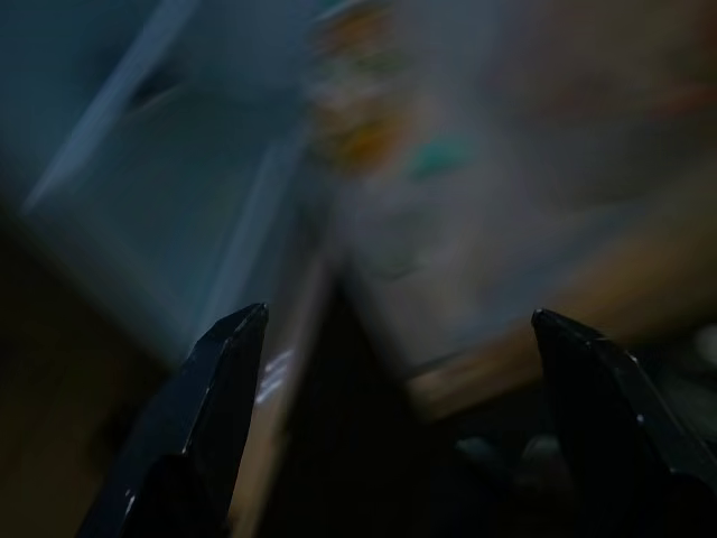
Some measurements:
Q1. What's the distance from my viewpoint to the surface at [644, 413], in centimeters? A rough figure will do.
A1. Around 7 centimeters

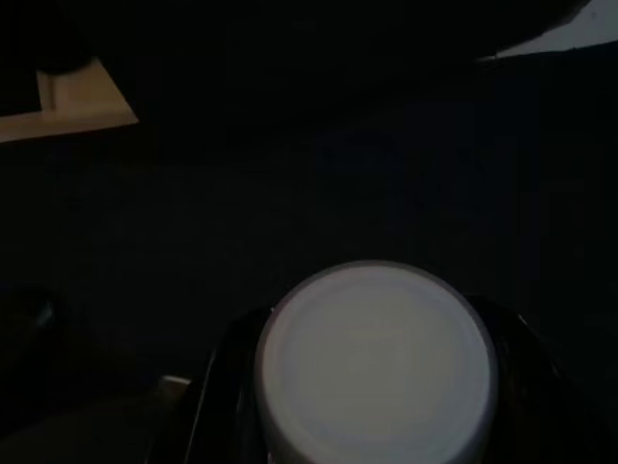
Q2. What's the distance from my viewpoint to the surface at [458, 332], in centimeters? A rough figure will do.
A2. Around 8 centimeters

